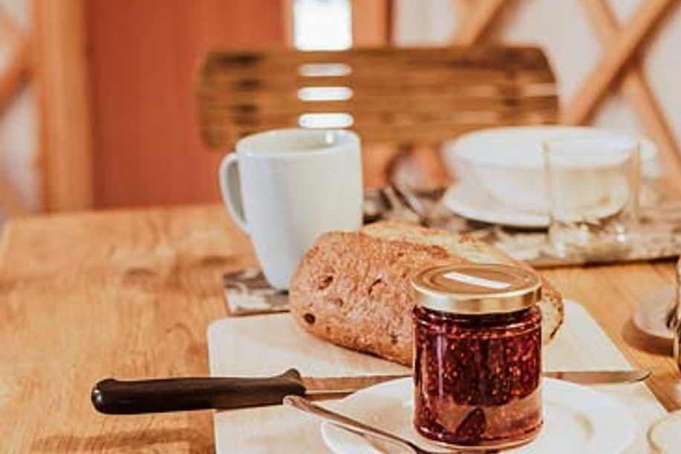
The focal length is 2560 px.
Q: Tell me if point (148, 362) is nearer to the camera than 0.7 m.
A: No.
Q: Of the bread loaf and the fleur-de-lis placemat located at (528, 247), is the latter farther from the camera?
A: Yes.
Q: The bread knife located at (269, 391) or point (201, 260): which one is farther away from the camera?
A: Point (201, 260) is the more distant one.
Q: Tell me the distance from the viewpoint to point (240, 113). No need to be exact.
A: 2.5 m, roughly.
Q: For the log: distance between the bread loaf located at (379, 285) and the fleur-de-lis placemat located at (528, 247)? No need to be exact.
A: Around 0.3 m.
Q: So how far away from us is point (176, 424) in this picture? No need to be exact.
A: Somewhere near 1.5 m.
